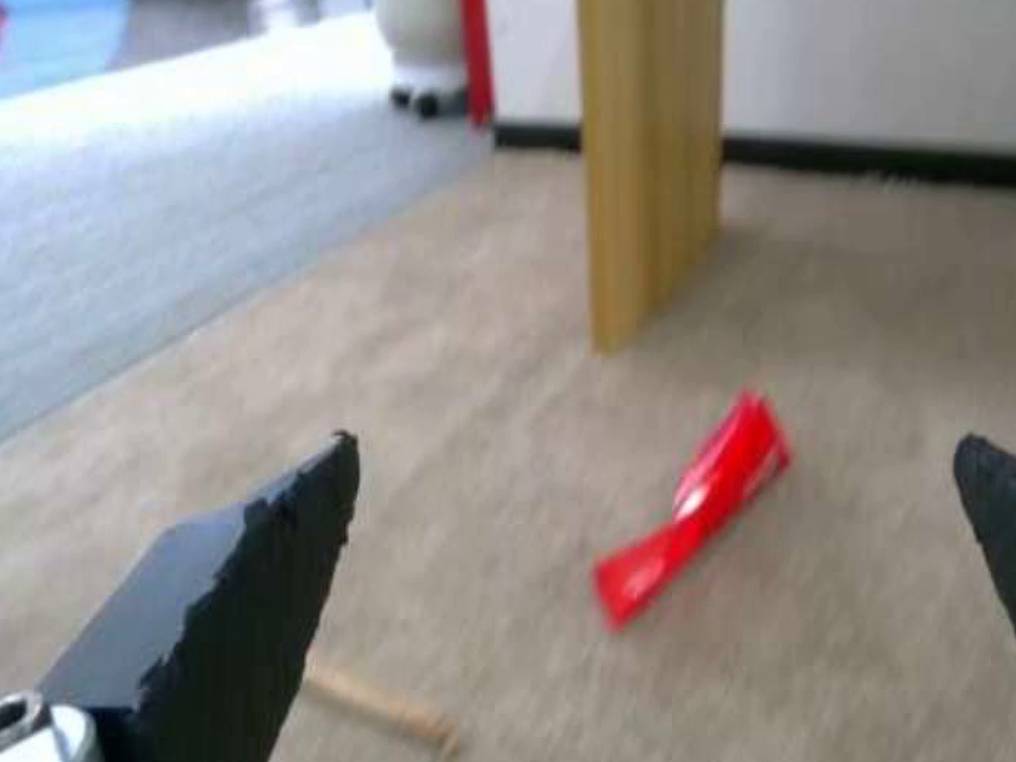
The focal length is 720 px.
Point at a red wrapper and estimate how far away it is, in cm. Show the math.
Position in the image: (742, 455)
Edge pixels: (608, 612), (773, 418)
Apparent size = sqrt((773 - 608)^2 + (612 - 418)^2) = 255 px
True size ≈ 20.6 cm
Depth = focal length * true size / apparent size = 720 * 20.6 / 255 = 58.2 cm
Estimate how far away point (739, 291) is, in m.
0.931
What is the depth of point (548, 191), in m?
1.300
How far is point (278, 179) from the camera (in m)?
1.513
